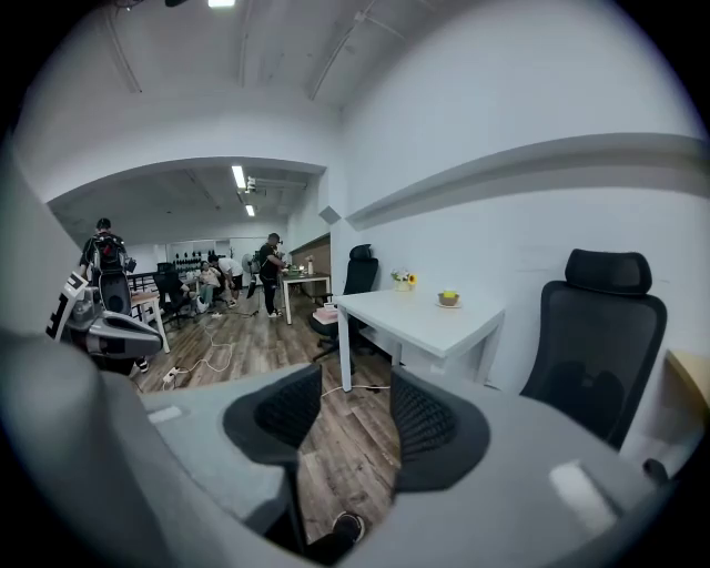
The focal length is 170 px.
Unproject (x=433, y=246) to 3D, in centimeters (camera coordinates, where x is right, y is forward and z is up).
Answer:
(50.9, 104.8, 23.9)

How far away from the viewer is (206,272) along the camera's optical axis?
331.0cm

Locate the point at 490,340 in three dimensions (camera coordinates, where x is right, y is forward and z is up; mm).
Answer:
(674, 686, -289)

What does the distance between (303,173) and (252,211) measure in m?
2.849

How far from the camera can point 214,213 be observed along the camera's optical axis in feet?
14.901

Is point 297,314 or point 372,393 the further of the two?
point 297,314

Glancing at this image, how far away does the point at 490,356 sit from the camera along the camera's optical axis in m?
0.699

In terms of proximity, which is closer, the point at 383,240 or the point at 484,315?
the point at 484,315

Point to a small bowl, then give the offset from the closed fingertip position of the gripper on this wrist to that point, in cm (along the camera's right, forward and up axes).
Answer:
[449, 301], offset (45.9, 64.6, -3.8)

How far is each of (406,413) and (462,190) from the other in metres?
1.116

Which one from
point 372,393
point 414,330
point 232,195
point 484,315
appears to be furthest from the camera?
point 232,195

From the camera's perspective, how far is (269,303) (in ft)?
9.472

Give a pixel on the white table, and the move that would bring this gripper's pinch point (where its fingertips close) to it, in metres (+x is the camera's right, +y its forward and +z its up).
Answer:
(427, 325), offset (0.258, 0.452, -0.100)

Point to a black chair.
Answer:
(599, 334)

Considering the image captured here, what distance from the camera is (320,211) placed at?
1983mm

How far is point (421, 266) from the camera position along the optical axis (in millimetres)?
1155

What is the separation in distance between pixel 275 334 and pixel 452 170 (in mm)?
2573

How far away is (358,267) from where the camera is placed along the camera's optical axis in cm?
169.1

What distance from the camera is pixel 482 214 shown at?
736mm

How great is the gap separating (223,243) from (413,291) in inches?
257.74
